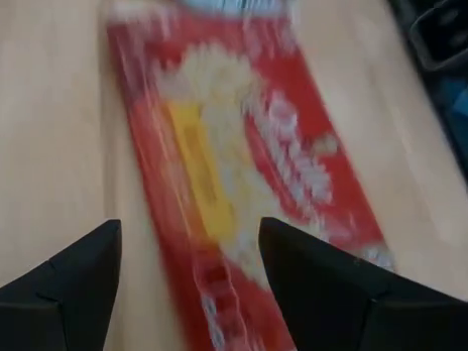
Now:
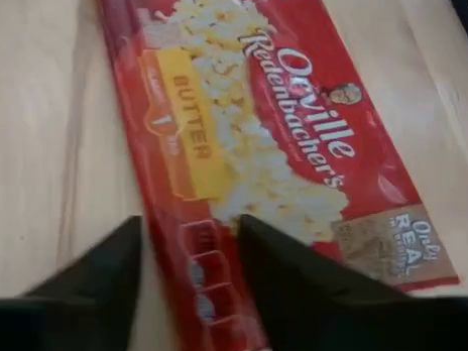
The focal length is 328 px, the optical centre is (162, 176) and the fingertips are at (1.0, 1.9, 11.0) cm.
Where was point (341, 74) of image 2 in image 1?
[320, 127]
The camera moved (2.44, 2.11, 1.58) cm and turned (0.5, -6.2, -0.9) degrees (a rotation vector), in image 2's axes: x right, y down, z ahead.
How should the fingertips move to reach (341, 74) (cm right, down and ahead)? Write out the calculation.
Match in image 1: (320, 127)
Lens distortion: small
With the camera's turn undone = (320, 127) rotated by (-0.5, 6.2, 0.9) degrees = (367, 130)
Disparity in y = 130 - 74 = 56 px
Pixels from centre = 130 - 176 = -46 px
Depth = (focal length · move down - pixels from centre · move ahead) / disparity = (328 · 2.11 - (-46) · 1.58) / 56 = (692.08 - (-72.68)) / 56 = 764.76 / 56 = 13.7 cm
Right of the camera = (x - centre x) · depth / focal length = (341 - 162) · 13.7 / 328 = 7.5 cm
Down from the camera = (y - centre y) · depth / focal length = (74 - 176) · 13.7 / 328 = -4.3 cm
From the fingertips = (right, down, depth) - fingertips = (7.5, -4.3, 13.7) - (1.0, 1.9, 11.0) = (6.5, -6.2, 2.7) cm
Would the fingertips close on that exact spot? no
